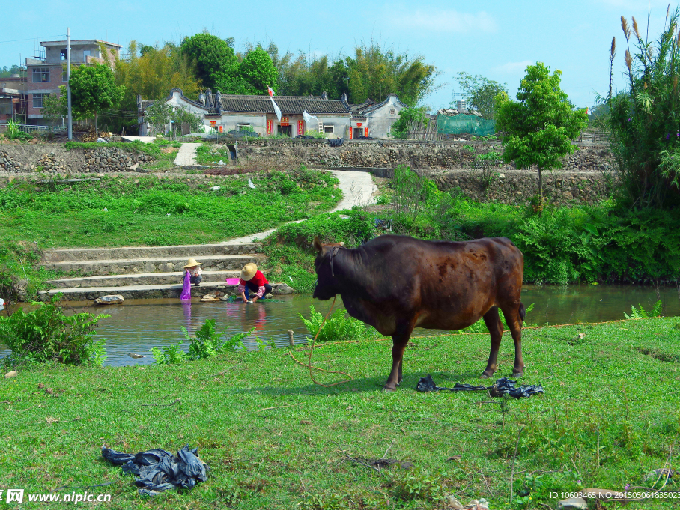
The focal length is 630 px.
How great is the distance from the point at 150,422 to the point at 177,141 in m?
31.4

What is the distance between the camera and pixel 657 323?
9.83 meters

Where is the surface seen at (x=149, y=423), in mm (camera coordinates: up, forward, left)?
(-1408, 5237, 1592)

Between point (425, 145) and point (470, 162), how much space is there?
302cm

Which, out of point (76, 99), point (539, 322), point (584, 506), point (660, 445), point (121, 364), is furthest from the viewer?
point (76, 99)

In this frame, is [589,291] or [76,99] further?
[76,99]

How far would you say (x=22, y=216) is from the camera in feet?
65.9

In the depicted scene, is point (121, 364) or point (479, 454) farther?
point (121, 364)

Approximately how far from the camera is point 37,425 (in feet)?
17.3

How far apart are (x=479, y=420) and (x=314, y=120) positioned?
40652 mm

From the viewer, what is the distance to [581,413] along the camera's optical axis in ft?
17.0

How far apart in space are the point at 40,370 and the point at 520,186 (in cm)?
2424

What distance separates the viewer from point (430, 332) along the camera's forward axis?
37.1 feet

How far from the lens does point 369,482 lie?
13.3ft

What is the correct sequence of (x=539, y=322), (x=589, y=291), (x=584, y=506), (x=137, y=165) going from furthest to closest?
1. (x=137, y=165)
2. (x=589, y=291)
3. (x=539, y=322)
4. (x=584, y=506)

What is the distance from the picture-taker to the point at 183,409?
5.69 metres

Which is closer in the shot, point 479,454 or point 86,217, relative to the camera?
point 479,454

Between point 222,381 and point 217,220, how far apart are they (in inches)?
553

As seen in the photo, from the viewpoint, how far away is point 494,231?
20.0 metres

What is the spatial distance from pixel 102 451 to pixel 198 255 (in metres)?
13.7

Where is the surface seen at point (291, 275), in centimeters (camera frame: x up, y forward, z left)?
(-58, 1729, 133)

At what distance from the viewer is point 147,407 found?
576 centimetres

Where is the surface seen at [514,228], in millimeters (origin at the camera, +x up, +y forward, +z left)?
(840, 19595, -5424)
